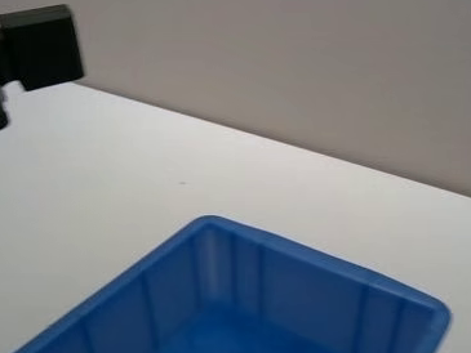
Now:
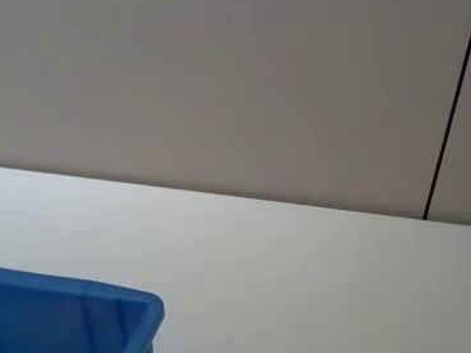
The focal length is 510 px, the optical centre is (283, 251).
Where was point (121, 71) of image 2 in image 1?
[413, 58]
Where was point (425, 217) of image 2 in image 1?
out of view
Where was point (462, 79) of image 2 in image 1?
out of view
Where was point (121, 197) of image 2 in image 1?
[381, 187]
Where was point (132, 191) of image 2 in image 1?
[392, 182]
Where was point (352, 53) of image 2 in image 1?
out of view
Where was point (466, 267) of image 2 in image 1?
out of view
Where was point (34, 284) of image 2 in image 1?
[319, 262]
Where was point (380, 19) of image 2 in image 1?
out of view
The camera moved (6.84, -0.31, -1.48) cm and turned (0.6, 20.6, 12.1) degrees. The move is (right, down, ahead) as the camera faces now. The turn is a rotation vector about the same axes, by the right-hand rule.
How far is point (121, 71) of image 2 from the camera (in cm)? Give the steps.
In image 1: (413, 58)
Lens distortion: small
With the camera's turn undone = (413, 58) rotated by (-0.6, -20.6, -12.1) degrees = (186, 63)
Shift in x = 186 - 121 = 65 px
Pixels from centre = 186 - 283 = -97 px
Depth = (focal length * move right - pixels from centre * move ahead) / shift = (510 * 6.84 - (-97) * (-1.48)) / 65 = (3488.4 - 143.56) / 65 = 3344.84 / 65 = 51.5 cm
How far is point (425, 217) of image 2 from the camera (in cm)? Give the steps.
In image 1: out of view, so can't triangulate
Depth by eye ≈ 55.3 cm
